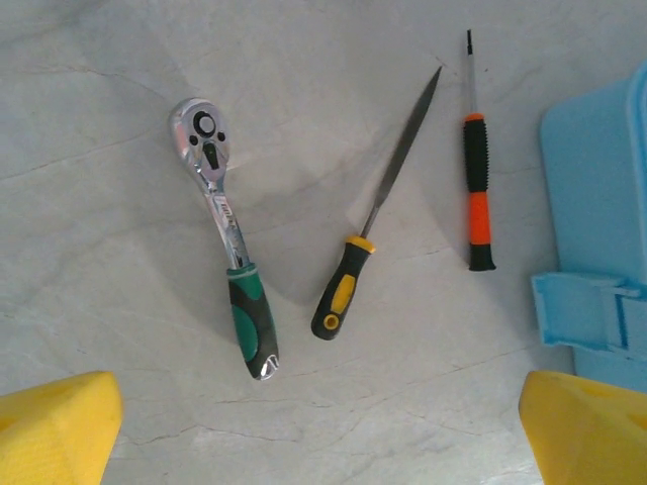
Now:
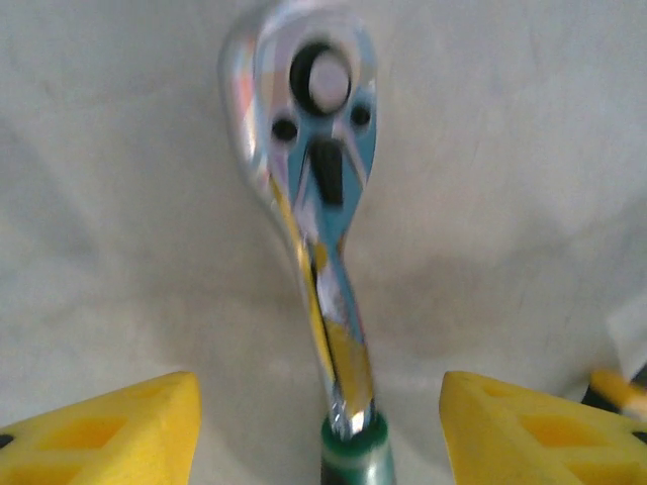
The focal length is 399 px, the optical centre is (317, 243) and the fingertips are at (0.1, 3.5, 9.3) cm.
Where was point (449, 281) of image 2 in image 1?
[273, 204]
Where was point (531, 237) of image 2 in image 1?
[303, 181]
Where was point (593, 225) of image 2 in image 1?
[327, 173]
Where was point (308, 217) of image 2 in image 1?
[207, 174]
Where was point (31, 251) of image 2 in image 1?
[83, 212]
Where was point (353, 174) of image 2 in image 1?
[221, 156]
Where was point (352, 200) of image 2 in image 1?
[223, 167]
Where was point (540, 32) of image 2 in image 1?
[286, 104]
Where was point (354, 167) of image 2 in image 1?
[221, 154]
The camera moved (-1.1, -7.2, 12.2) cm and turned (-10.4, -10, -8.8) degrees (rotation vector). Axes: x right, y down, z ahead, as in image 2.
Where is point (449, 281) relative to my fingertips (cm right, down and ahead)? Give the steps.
In image 1: (273, 204)
Lens distortion: small
Corrected for the turn = (273, 204) rotated by (10.4, 10, 8.8) degrees = (355, 128)
Disparity in y = 128 - 281 = -153 px
Pixels from centre = 128 - 243 = -115 px
Depth = (focal length × move down - pixels from centre × move ahead) / disparity = (399 × (-7.2) - (-115) × 12.2) / (-153) = (-2872.8 - (-1403)) / (-153) = -1469.8 / (-153) = 9.6 cm
Right of the camera = (x - centre x) × depth / focal length = (449 - 317) × 9.6 / 399 = 3.2 cm
Down from the camera = (y - centre y) × depth / focal length = (281 - 243) × 9.6 / 399 = 0.9 cm
Offset = (right, down, depth) - fingertips = (3.2, 0.9, 9.6) - (0.1, 3.5, 9.3) = (3.1, -2.6, 0.3) cm
Would closing now pinch that exact spot? no
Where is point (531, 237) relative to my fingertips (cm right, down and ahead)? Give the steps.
In image 1: (303, 181)
Lens distortion: small
Corrected for the turn = (303, 181) rotated by (10.4, 10, 8.8) degrees = (390, 107)
Disparity in x = 390 - 531 = -141 px
Pixels from centre = 390 - 317 = 73 px
Depth = (focal length × move right - pixels from centre × move ahead) / disparity = (399 × (-1.1) - 73 × 12.2) / (-141) = (-438.9 - 890.6) / (-141) = -1329.5 / (-141) = 9.4 cm
Right of the camera = (x - centre x) × depth / focal length = (531 - 317) × 9.4 / 399 = 5.0 cm
Down from the camera = (y - centre y) × depth / focal length = (237 - 243) × 9.4 / 399 = -0.1 cm
Offset = (right, down, depth) - fingertips = (5.0, -0.1, 9.4) - (0.1, 3.5, 9.3) = (4.9, -3.6, 0.1) cm
Would closing now pinch that exact spot? no
